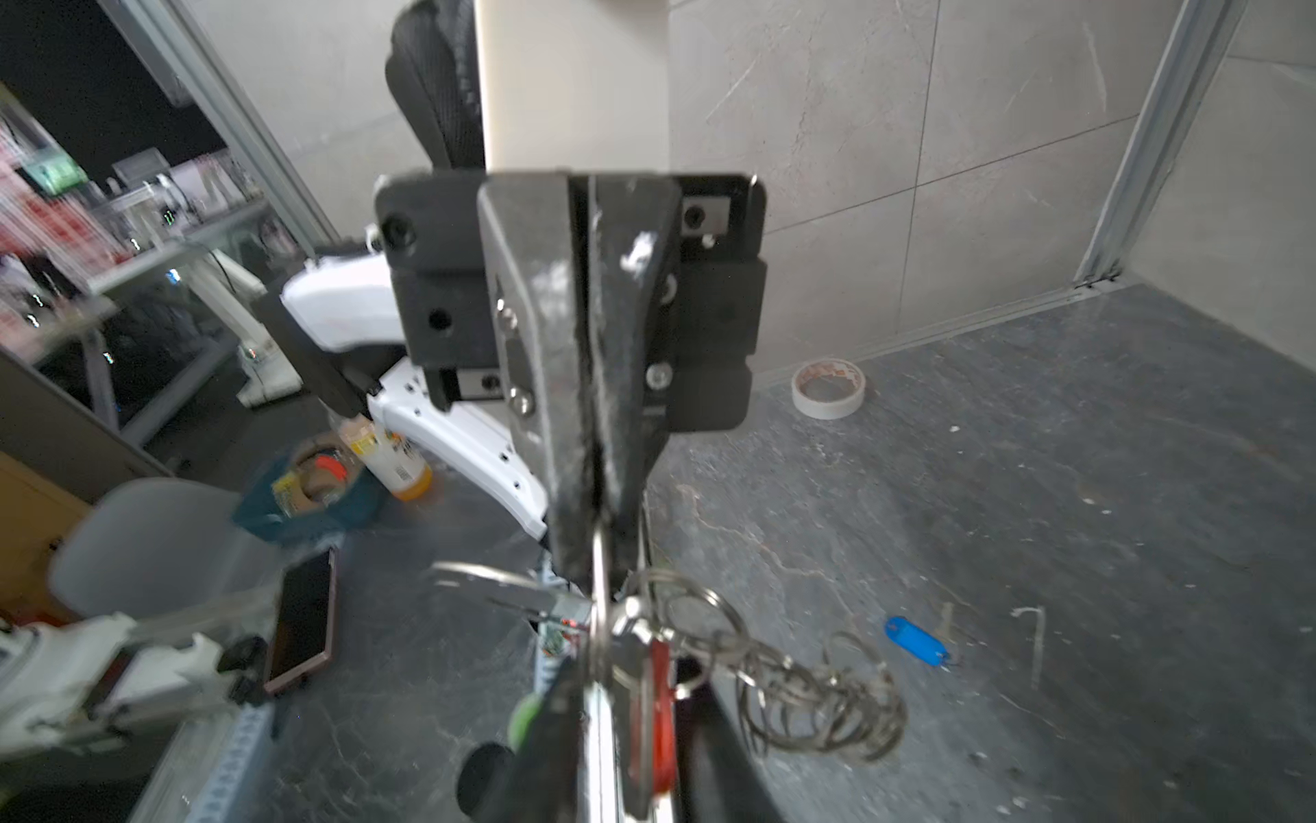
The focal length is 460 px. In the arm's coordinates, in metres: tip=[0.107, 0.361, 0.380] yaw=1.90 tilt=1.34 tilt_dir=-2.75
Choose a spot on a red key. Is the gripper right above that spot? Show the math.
Red key: pixel (664, 728)
Going straight down, the gripper lands at: (623, 675)
Error right in the picture ≈ 0.009 m
Error up in the picture ≈ -0.013 m
Picture right, in the arm's axes = (cos(yaw), sin(yaw)) = (cos(1.90), sin(1.90)) = (-0.323, 0.946)
Picture up, in the arm's axes = (-sin(yaw), cos(yaw)) = (-0.946, -0.323)
Move = error right · picture right + error up · picture up = 0.009 · (-0.323, 0.946) + (-0.013) · (-0.946, -0.323) = (0.009, 0.013) m
Target = tip + move = (0.107, 0.361) + (0.009, 0.013) = (0.116, 0.374) m
Length of the move = √(0.009² + 0.013²) = 0.016 m
Lined up (within 0.02 m)? 0.016 < 0.02, so yes
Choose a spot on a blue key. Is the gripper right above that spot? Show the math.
Blue key: pixel (915, 641)
Going straight down, the gripper lands at: (623, 675)
Error right in the picture ≈ 0.174 m
Error up in the picture ≈ 0.141 m
Picture right, in the arm's axes = (cos(yaw), sin(yaw)) = (cos(1.90), sin(1.90)) = (-0.323, 0.946)
Picture up, in the arm's axes = (-sin(yaw), cos(yaw)) = (-0.946, -0.323)
Move = error right · picture right + error up · picture up = 0.174 · (-0.323, 0.946) + 0.141 · (-0.946, -0.323) = (-0.190, 0.119) m
Target = tip + move = (0.107, 0.361) + (-0.190, 0.119) = (-0.083, 0.480) m
Length of the move = √((-0.190)² + 0.119²) = 0.224 m
Lined up (within 0.02 m)? 0.224 ≥ 0.02, so no
